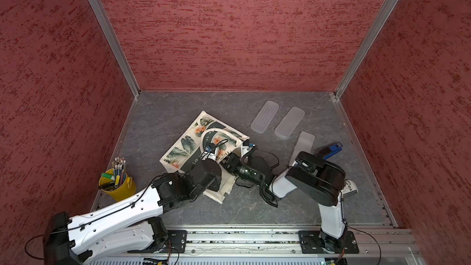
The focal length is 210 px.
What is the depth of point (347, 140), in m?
1.045
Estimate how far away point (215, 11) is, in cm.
89.1
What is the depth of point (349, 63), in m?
1.110
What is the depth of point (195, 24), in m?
0.939
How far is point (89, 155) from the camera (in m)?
0.857
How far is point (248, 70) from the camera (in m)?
1.141
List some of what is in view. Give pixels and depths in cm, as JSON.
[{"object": "frosted translucent pencil case", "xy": [287, 126], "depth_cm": 107.6}]
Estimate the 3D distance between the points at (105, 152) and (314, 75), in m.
1.133
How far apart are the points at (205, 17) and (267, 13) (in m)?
0.268
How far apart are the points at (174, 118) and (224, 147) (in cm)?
43.9
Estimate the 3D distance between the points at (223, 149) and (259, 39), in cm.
55.2
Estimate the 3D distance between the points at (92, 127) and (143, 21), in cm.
50.5
